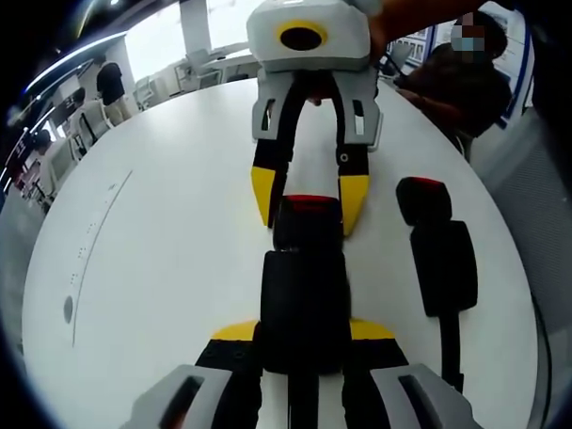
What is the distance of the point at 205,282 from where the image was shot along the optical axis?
14.2 cm

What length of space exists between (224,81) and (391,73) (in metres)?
1.456

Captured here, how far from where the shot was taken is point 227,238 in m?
0.166

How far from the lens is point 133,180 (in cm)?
24.6

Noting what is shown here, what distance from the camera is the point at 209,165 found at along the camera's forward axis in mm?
234

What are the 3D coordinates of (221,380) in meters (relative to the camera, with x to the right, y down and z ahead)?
(-0.024, 0.058, 0.049)

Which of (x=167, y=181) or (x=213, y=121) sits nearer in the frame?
(x=167, y=181)

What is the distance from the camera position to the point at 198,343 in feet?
0.368

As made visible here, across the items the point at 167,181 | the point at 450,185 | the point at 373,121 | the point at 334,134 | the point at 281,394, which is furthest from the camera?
the point at 334,134

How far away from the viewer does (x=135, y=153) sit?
30.5 cm

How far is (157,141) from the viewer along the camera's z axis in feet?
1.029

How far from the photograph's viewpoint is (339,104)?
0.138 metres

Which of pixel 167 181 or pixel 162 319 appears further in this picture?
pixel 167 181

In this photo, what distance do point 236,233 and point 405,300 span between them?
14.8 cm

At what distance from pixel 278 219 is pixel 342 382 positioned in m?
0.124

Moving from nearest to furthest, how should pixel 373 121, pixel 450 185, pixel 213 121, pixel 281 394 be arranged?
pixel 281 394 < pixel 373 121 < pixel 450 185 < pixel 213 121

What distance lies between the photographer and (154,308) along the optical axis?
0.129 meters

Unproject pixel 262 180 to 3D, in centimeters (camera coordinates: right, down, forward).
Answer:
(-1.8, -2.7, 15.2)

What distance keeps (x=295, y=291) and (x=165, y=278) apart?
0.120 meters

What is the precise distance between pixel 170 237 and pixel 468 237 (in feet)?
0.872

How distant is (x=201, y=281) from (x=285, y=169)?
0.114m

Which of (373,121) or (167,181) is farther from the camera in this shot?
(167,181)

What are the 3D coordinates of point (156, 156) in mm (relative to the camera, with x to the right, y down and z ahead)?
(-219, -100, 275)
